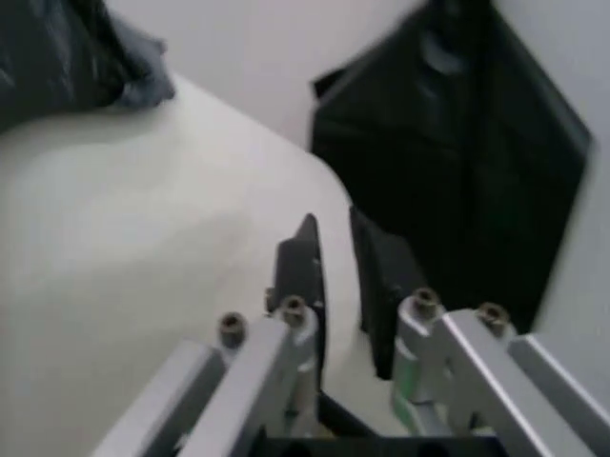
What's the camera depth reading for point (549, 242)? (Unit: centimetres) Round it. Digits only.

31

depth of point (574, 98)
(Unit: centimetres) Round it. Digits only.

30

In terms of distance to the camera, which is greater: point (247, 100) or point (370, 147)?

point (247, 100)

Which object, point (556, 55) or point (193, 41), has more distance to the camera?

point (193, 41)

the depth at point (571, 340)? (Unit: centimetres) Round it. Digits only.

35

dist point (574, 98) to point (370, 147)? (Unit: centimetres) Round it. Digits only.

20

